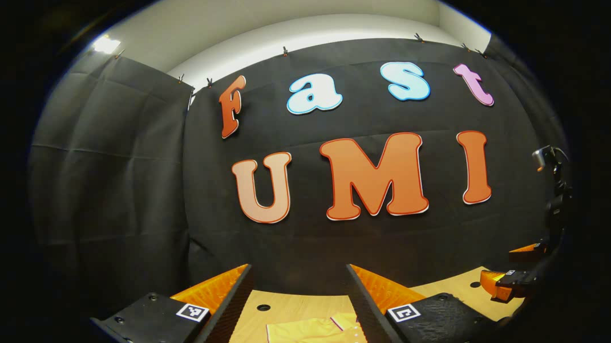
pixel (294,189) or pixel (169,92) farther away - Pixel (169,92).
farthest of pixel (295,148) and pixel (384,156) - Pixel (295,148).
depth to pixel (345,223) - 625 mm.
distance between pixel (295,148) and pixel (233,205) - 409 mm.
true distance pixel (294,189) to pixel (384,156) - 362 mm.
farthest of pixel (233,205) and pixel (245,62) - Pixel (245,62).
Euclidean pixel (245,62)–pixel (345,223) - 1255 mm.
